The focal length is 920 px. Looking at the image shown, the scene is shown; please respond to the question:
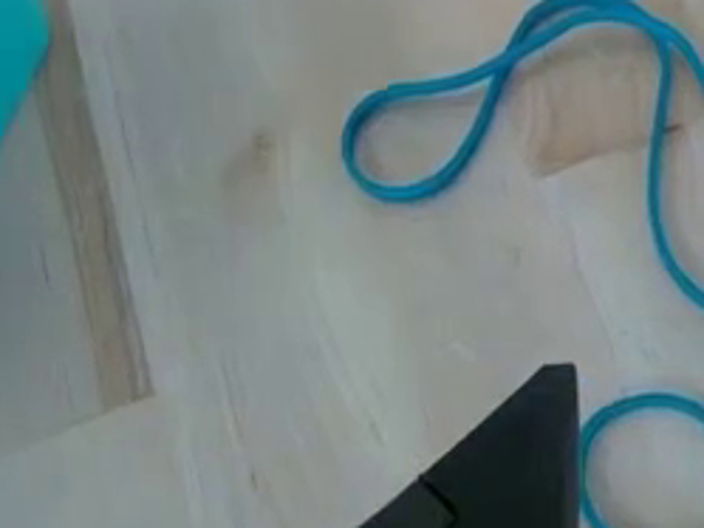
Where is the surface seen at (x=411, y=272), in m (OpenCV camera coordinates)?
(0.013, 0.002, 0.190)

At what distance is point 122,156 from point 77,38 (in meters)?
0.036

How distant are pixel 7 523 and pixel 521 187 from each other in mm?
120

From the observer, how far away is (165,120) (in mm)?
220

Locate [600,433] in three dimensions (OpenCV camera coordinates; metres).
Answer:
(0.046, 0.032, 0.167)

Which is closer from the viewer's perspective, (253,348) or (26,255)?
(253,348)

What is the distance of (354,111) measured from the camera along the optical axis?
0.204 m

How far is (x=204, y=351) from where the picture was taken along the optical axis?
0.197 meters

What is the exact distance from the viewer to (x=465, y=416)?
176mm

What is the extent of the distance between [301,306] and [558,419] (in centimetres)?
11.2

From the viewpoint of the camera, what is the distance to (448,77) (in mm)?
200

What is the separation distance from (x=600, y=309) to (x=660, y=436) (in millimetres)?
27

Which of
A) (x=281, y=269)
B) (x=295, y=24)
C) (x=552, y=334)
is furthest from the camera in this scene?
(x=295, y=24)

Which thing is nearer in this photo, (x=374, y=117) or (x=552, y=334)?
(x=552, y=334)

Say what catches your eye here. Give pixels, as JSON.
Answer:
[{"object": "blue band", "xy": [660, 148]}]

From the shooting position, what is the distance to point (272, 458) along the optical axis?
18.5 cm

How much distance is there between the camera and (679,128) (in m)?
0.182

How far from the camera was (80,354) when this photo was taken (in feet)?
0.675
